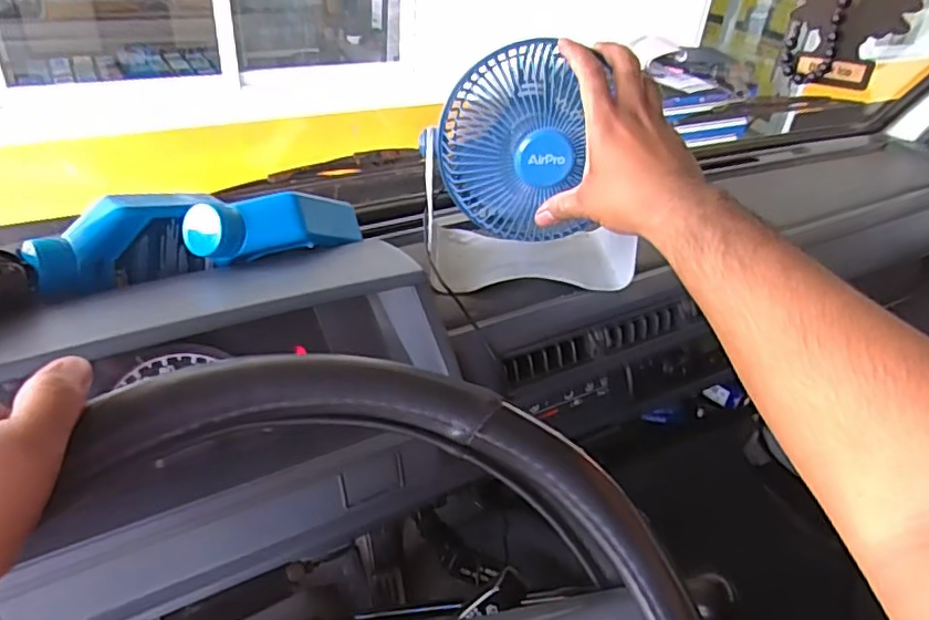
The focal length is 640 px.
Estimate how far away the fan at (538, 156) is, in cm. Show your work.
Opposite edges: (529, 39), (529, 279)
True span ~ 21.6 cm
Span in pixels = 279 - 39 = 240 px
Depth = focal length * true span / span in pixels = 640 * 21.6 / 240 = 57.6 cm
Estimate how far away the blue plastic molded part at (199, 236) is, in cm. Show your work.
Opposite edges: (28, 264), (347, 204)
True span ~ 25.6 cm
Span in pixels = sqrt((347 - 28)**2 + (264 - 204)**2) = 325 px
Depth = focal length * true span / span in pixels = 640 * 25.6 / 325 = 50.4 cm
